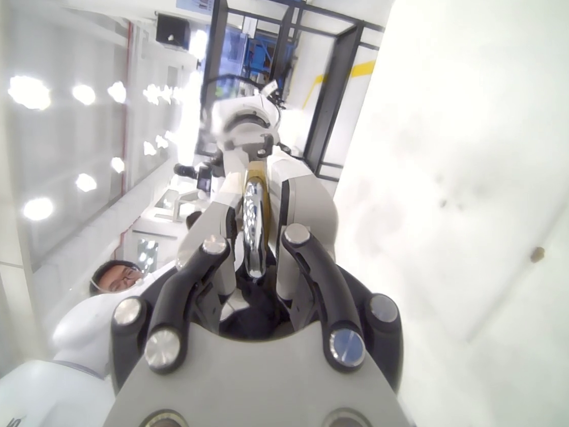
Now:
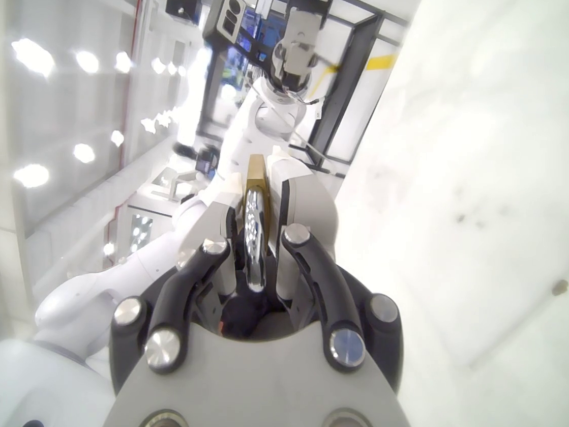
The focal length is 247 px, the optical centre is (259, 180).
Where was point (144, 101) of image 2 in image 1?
[141, 126]
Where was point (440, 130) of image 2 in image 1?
[418, 125]
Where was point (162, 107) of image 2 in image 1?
[160, 130]
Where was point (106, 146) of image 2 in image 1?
[107, 173]
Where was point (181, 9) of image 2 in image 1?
[170, 37]
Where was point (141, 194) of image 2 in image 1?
[145, 218]
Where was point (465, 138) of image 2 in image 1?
[440, 130]
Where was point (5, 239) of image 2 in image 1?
[13, 275]
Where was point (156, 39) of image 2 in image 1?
[149, 66]
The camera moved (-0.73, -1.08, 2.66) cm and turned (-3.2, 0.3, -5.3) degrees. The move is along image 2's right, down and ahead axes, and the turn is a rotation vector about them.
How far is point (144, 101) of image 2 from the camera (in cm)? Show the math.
Match in image 1: (141, 126)
Lens distortion: small
Without the rotation = (141, 126) rotated by (3.2, -0.3, 5.3) degrees = (144, 100)
Parallax in y = 100 - 101 = -1 px, too small to triangulate
Estimated depth ≈ 547.7 cm
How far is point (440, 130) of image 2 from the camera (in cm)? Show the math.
Match in image 1: (418, 125)
Lens distortion: too large to triangulate
Estimated depth ≈ 33.2 cm
